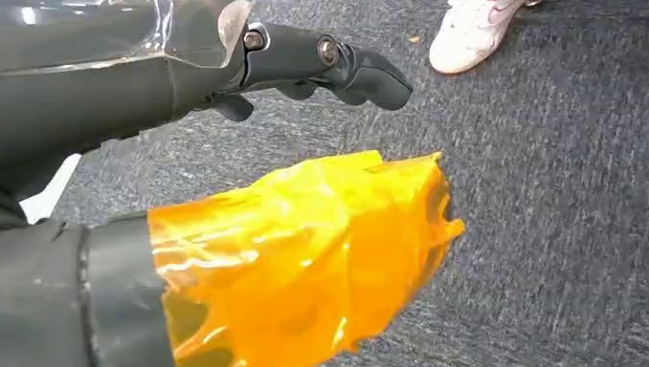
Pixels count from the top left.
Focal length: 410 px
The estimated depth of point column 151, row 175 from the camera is 98.7 centimeters.
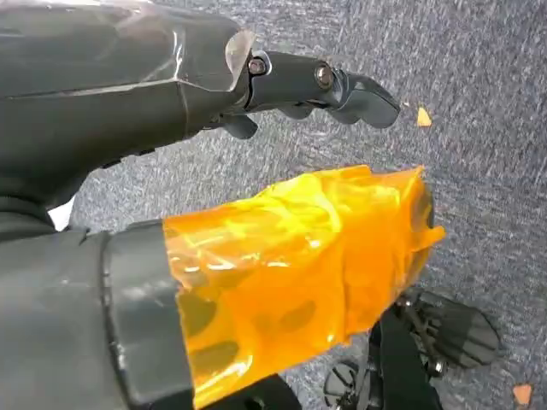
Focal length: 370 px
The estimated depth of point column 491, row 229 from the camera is 53.7 centimeters.
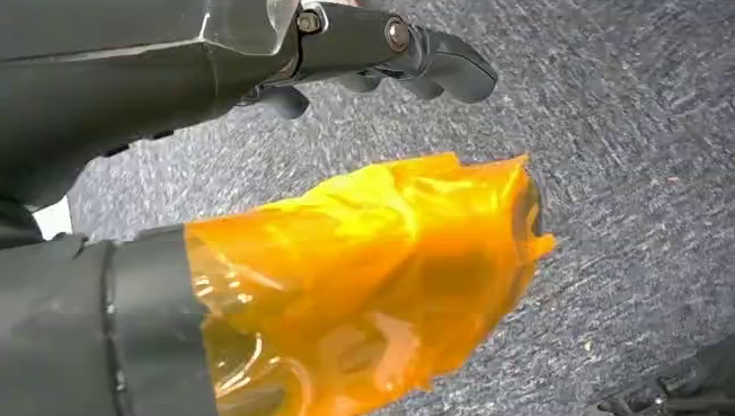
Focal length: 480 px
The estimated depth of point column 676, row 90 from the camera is 53.8 centimeters.
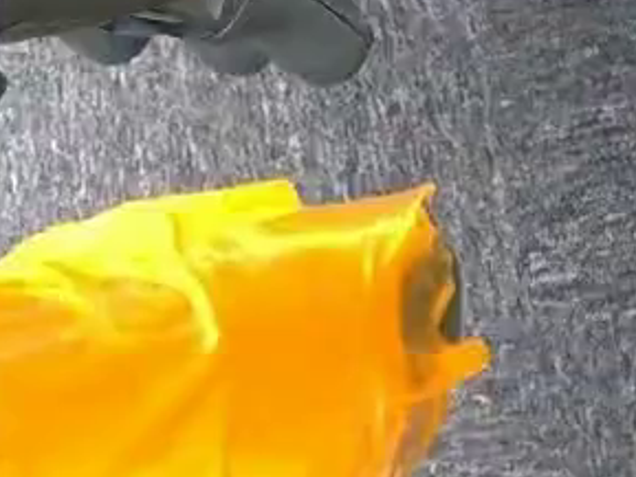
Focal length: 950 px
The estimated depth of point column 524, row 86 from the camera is 68.1 centimeters.
